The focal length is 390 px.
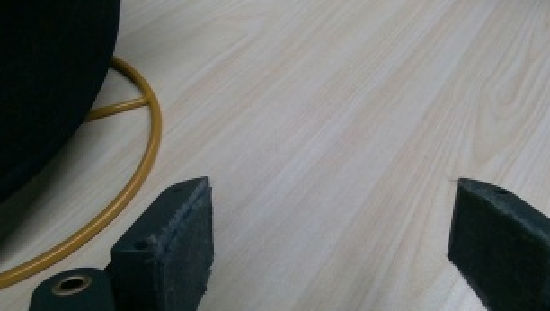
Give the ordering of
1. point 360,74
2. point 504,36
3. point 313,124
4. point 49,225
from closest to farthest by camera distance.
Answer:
point 49,225
point 313,124
point 360,74
point 504,36

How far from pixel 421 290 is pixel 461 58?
16.4 cm

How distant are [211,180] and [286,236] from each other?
0.046 metres

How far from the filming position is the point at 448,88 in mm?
228

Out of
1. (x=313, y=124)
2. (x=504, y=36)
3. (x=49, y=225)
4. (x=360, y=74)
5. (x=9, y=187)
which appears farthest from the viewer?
(x=504, y=36)

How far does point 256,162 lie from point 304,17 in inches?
5.21

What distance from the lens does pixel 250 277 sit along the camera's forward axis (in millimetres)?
154

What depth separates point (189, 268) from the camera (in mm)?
82

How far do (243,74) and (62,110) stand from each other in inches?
4.07

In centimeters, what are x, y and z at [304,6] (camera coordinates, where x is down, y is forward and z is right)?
(-10.6, 28.3, 2.2)

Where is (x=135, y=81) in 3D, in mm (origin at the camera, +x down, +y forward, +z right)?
(-41, 227, -78)

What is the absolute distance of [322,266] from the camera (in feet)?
0.513

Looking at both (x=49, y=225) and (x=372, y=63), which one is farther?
(x=372, y=63)

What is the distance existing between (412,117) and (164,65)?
0.147 meters

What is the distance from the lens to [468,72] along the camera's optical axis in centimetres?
23.8

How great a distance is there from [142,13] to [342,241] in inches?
8.21

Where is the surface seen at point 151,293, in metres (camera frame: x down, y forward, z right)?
(0.024, 0.068, -0.022)

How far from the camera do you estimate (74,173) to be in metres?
0.187

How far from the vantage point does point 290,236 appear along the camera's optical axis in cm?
16.5

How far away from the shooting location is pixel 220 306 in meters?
0.147

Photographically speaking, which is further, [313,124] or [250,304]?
[313,124]

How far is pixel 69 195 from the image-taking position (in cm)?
17.9

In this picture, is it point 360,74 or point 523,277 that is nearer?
point 523,277
